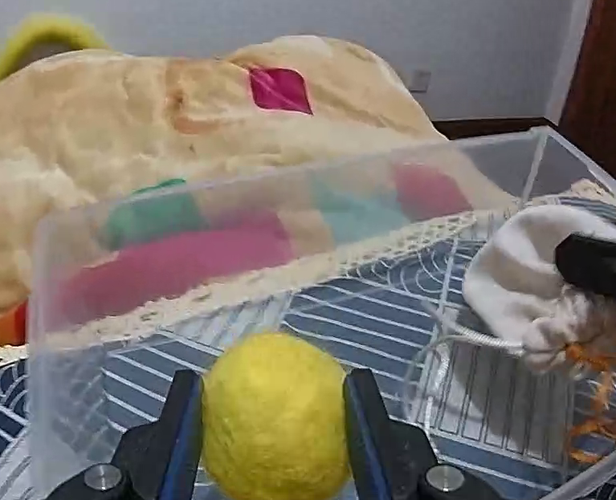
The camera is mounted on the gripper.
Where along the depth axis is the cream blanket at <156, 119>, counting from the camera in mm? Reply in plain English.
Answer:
It's roughly 570 millimeters from the lens.
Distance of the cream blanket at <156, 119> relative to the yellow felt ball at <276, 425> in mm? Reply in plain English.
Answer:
Estimated: 533 millimeters.
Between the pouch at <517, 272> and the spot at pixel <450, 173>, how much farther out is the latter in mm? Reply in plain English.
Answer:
By about 60 millimeters.
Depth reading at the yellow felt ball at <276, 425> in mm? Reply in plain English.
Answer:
Estimated at 108 millimeters.
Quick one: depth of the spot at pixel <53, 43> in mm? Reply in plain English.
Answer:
Maybe 1130 millimeters.
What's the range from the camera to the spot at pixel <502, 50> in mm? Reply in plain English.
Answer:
1849 millimeters, roughly.
